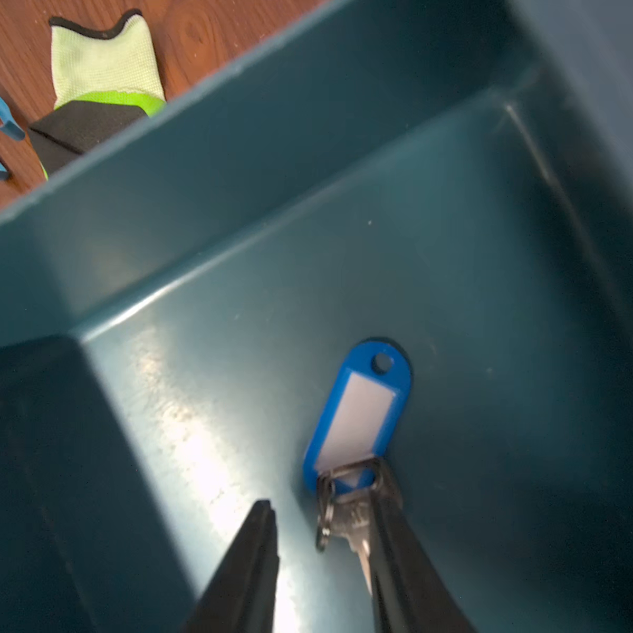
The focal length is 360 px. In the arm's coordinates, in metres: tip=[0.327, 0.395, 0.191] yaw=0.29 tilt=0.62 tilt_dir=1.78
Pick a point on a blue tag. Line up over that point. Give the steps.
Blue tag: pixel (359, 422)
Going straight down, the gripper lands at: (302, 493)
Offset right in the image: about 0.017 m
Offset up in the image: about 0.023 m
Image right, in the arm's axes = (cos(yaw), sin(yaw)) = (cos(0.29), sin(0.29)) = (0.958, 0.286)
Image up, in the arm's axes = (-sin(yaw), cos(yaw)) = (-0.286, 0.958)
Move = offset right * image right + offset up * image up = 0.017 * (0.958, 0.286) + 0.023 * (-0.286, 0.958) = (0.010, 0.027) m
New position = tip + move = (0.327, 0.395) + (0.010, 0.027) = (0.337, 0.422) m
Distance to move = sqrt(0.010^2 + 0.027^2) = 0.029 m
Lined up to begin with (within 0.02 m)? 0.029 >= 0.02, so no
